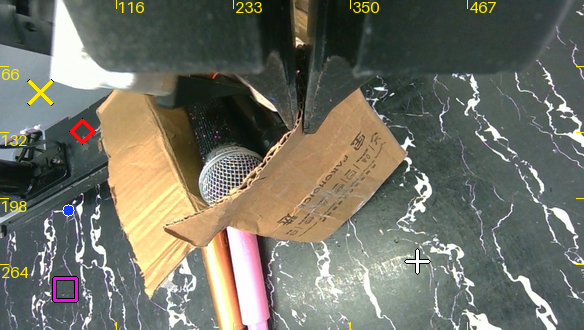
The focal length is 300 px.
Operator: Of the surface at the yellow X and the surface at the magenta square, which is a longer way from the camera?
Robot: The surface at the yellow X.
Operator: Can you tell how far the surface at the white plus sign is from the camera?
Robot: 313 millimeters.
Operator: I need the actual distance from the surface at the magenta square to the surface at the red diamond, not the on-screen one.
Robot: 265 millimeters.
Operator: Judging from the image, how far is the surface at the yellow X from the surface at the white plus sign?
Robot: 745 millimeters.
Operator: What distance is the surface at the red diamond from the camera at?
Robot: 527 millimeters.
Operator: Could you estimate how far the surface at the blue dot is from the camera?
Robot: 504 millimeters.
